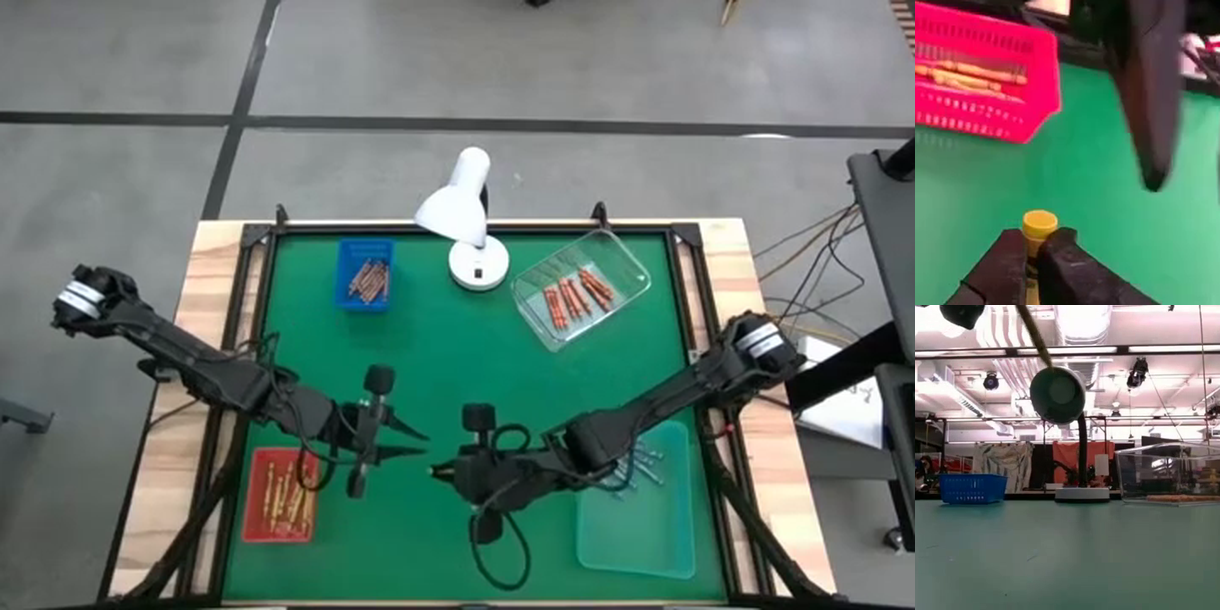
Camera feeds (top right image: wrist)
The yellow crayon at pixel x=1034, y=242 is at a depth of 3.9 in.
The camera is separated from the point at x=1118, y=130 by 18.0 in.
The z-distance from the camera to the point at x=1113, y=234 is 14.5 in.
Taking depth into account, the point at x=922, y=136 and the yellow crayon at pixel x=1034, y=242 are 11.6 in apart.
The point at x=966, y=44 is at a depth of 16.6 in.
The photo places the point at x=1039, y=198 at a depth of 14.4 in.
